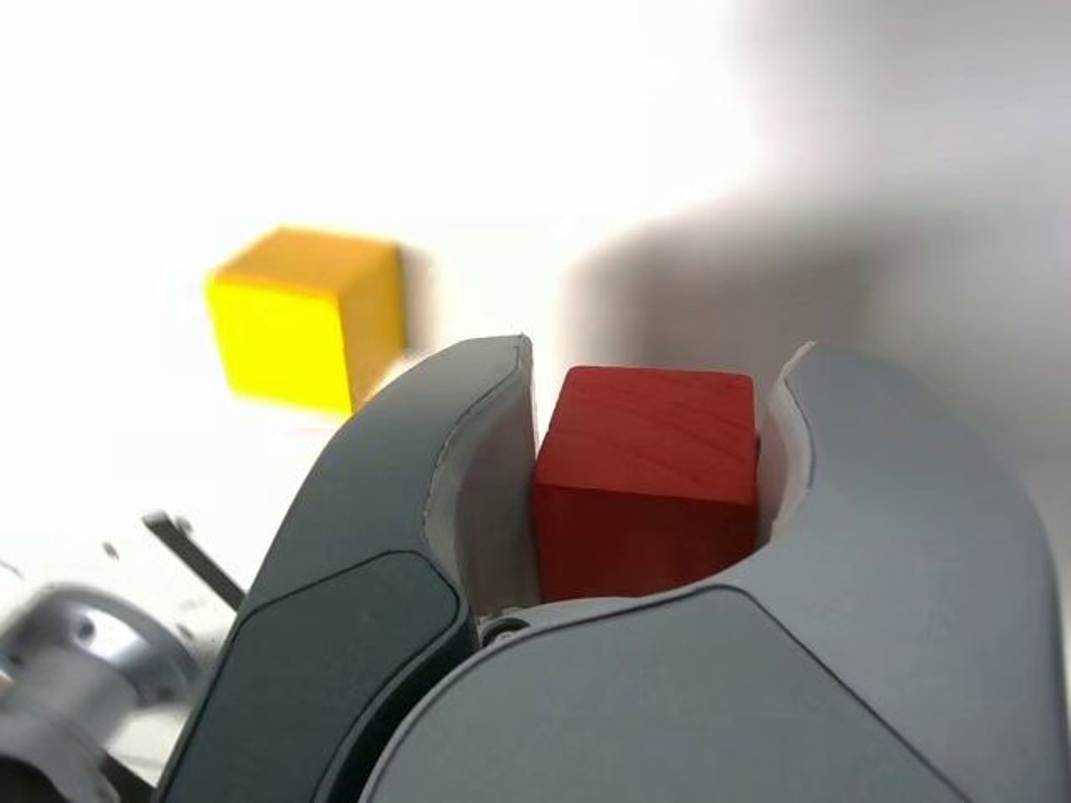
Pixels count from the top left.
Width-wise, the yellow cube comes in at 5.7 cm.
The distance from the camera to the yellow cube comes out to 16.9 cm.
